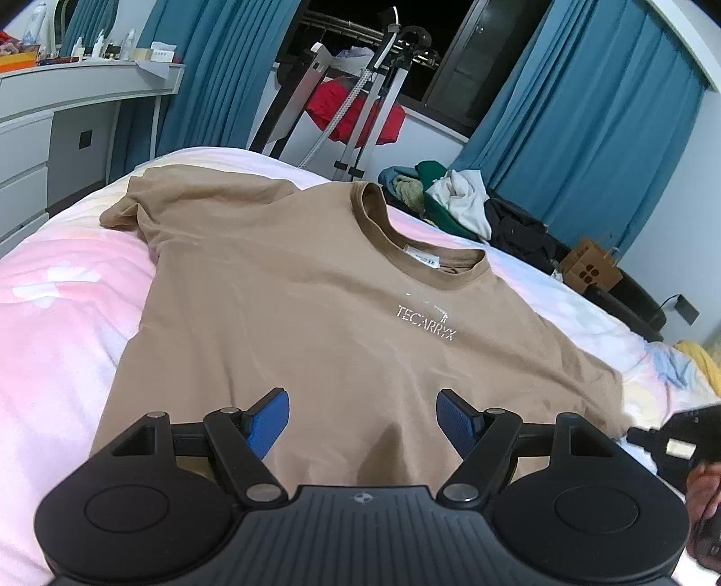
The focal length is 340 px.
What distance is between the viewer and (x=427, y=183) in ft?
4.617

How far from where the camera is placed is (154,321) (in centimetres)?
18.2

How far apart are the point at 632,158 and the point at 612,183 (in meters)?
0.233

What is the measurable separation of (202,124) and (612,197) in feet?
7.826

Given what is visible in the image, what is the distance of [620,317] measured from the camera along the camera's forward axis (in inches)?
44.58

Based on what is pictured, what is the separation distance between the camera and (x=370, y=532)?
50mm

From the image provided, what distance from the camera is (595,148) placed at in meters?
1.401

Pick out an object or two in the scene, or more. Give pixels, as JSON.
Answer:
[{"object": "pastel tie-dye bedspread", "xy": [59, 325]}, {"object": "tan short-sleeved cotton T-shirt", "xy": [325, 307]}]

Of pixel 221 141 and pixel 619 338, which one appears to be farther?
pixel 221 141

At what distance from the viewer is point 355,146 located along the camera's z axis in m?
1.213

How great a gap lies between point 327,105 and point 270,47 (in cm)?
59.2

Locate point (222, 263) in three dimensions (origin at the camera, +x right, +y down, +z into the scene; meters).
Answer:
(-0.113, -0.040, 0.255)

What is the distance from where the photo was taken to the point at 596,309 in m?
0.720

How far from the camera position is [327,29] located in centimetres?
161.6

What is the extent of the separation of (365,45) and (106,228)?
2312 millimetres

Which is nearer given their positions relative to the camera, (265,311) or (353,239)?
(265,311)

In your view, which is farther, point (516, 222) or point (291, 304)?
point (516, 222)

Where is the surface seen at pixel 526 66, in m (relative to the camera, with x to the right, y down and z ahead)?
(0.800, -1.201, 1.175)
